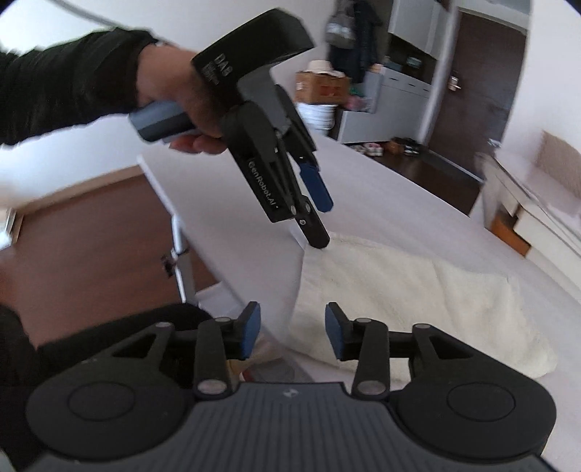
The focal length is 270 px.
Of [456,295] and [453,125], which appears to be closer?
[456,295]

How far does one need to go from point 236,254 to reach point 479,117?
11.543 ft

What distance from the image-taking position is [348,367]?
16.6cm

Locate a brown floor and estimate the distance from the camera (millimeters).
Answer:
(90, 236), 1162 millimeters

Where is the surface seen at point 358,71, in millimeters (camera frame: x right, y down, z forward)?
(597, -1543, 1975)

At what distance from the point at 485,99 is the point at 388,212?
3.350 m

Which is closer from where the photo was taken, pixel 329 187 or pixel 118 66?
pixel 118 66

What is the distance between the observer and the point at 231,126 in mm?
150

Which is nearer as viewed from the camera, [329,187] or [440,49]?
[329,187]

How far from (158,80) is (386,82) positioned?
8.490ft

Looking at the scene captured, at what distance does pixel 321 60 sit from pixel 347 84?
0.976 feet

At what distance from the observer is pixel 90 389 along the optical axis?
1.75 inches

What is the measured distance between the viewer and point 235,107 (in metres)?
0.152

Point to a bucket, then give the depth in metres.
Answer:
[317,109], 1.909 metres

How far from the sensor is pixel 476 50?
2011mm

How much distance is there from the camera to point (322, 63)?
1.785m

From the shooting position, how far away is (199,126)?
0.172 m

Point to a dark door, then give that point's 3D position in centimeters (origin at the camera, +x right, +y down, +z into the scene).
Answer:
[483,83], at (228.6, -193.4, 216.3)

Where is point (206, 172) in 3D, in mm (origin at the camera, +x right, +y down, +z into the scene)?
(-118, -102, 354)

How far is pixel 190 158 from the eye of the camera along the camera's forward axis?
38.8 centimetres
